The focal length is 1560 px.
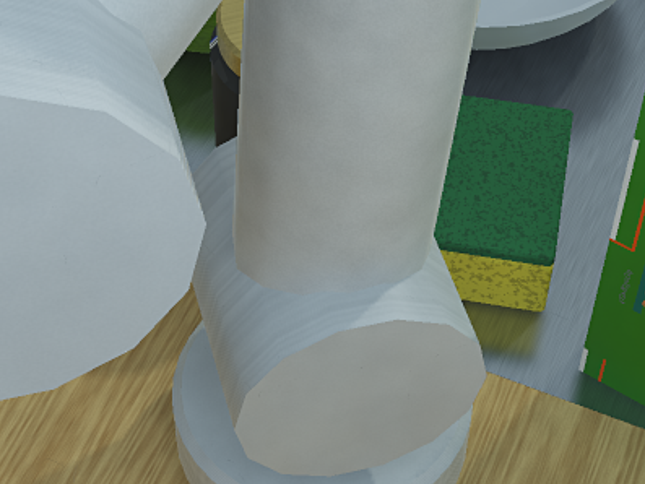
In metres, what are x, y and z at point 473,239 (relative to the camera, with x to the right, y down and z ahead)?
(0.064, -0.001, 0.674)

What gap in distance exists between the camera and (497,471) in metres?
0.645

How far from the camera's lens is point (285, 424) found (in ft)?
1.808

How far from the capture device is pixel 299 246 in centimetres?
51.3

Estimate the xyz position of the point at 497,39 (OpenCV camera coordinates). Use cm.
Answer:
(8.4, -9.7, 75.4)

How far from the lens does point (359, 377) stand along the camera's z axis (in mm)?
541

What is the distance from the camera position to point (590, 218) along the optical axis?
0.733 metres

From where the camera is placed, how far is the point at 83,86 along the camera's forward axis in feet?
0.928

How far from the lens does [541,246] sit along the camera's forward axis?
26.45 inches

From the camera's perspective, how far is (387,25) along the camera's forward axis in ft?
1.437

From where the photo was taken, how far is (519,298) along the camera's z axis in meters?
0.691

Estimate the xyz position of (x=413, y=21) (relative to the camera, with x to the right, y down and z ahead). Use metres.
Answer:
(0.025, -0.062, 0.441)
